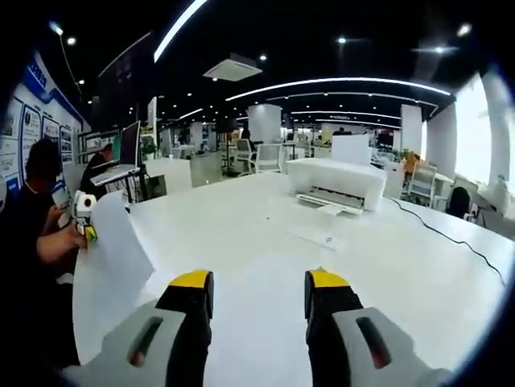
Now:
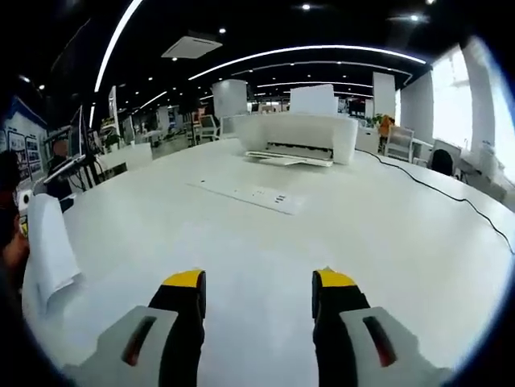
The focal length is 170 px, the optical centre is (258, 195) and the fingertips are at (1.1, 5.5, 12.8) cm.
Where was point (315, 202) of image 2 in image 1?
[351, 244]
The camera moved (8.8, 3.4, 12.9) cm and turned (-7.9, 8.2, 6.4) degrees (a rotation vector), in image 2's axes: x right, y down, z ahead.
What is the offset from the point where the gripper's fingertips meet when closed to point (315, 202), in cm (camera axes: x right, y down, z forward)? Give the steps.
Same point in image 1: (351, 244)
Lens distortion: too large to triangulate
Estimated depth ~ 28.4 cm
Right of the camera ~ 10.0 cm
Down from the camera ~ 1.2 cm
From the fingertips = (right, down, depth) - fingertips = (10.0, 1.2, 28.4) - (1.1, 5.5, 12.8) = (8.9, -4.3, 15.6) cm
Is that point where the fingertips would close? no
